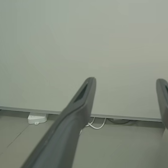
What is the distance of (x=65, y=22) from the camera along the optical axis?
661mm

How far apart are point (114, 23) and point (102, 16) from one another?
0.054 m

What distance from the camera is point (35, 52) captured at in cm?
76.6

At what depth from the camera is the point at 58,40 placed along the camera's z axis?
70.6 centimetres

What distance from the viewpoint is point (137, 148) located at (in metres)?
0.698

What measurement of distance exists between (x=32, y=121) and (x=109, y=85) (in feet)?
1.570

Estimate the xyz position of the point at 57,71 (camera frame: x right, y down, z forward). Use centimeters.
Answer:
(-11.8, -6.2, 77.6)

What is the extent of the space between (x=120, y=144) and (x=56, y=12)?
2.141ft

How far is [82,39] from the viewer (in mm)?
672

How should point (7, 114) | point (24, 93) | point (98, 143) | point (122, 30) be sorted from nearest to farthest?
1. point (122, 30)
2. point (98, 143)
3. point (24, 93)
4. point (7, 114)

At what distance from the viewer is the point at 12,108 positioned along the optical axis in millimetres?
972

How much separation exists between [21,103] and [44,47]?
0.364 meters

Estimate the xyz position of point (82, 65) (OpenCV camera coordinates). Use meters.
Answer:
(-0.007, -0.086, 0.727)

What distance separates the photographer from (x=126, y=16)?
57.3 centimetres

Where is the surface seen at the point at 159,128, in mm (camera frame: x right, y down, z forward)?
(403, 251, 777)

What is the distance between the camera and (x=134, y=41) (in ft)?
1.986

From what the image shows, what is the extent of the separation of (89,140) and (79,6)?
0.611 m

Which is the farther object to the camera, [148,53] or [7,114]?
[7,114]

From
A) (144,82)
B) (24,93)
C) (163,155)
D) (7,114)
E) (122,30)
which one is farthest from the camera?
(7,114)

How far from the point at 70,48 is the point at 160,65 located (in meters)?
0.407

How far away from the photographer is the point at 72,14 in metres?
0.637

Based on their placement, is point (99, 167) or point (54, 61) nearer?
point (99, 167)

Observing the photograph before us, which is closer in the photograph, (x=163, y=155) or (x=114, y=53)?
(x=163, y=155)
